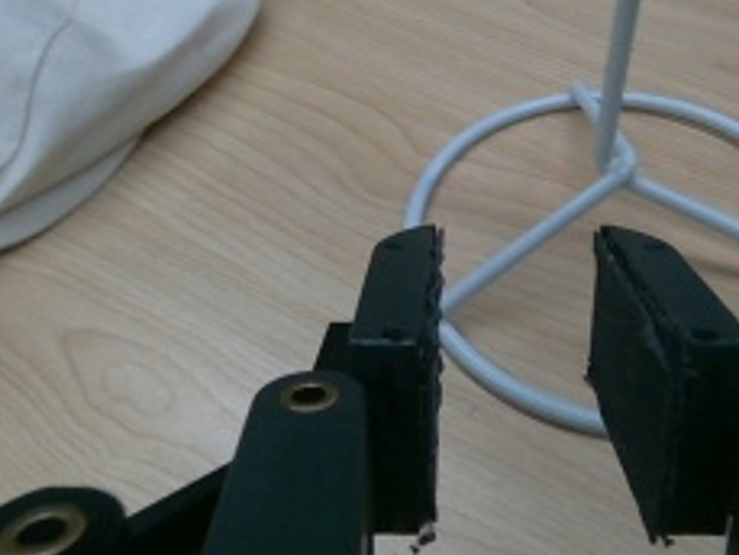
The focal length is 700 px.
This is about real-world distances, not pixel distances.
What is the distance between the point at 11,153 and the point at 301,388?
197mm

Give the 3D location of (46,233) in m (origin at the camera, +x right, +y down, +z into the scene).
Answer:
(-0.106, -0.015, 0.246)

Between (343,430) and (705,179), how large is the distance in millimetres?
201

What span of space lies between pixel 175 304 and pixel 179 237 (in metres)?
0.028

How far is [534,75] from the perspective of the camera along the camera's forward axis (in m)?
0.269

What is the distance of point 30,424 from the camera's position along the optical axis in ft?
0.662

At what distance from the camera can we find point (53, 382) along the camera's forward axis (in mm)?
209

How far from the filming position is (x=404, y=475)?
0.259ft

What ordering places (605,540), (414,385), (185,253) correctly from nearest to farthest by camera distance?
(414,385) → (605,540) → (185,253)

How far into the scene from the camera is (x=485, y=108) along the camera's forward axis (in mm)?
259

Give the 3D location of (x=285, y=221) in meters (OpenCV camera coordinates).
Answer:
(-0.027, -0.019, 0.236)

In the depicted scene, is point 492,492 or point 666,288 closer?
point 666,288

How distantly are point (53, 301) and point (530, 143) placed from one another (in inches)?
6.44

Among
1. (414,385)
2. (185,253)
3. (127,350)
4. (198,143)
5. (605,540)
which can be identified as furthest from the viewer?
(198,143)

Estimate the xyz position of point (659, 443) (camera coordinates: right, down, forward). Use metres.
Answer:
(0.032, 0.018, 0.075)

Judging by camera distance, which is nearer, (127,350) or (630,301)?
(630,301)

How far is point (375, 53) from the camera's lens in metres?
0.290

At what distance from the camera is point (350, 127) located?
0.858 feet

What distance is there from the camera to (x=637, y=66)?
265 mm

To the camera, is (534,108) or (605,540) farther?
(534,108)

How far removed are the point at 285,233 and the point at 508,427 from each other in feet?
0.319

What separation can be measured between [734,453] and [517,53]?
9.30 inches

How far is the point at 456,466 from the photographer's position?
176 millimetres
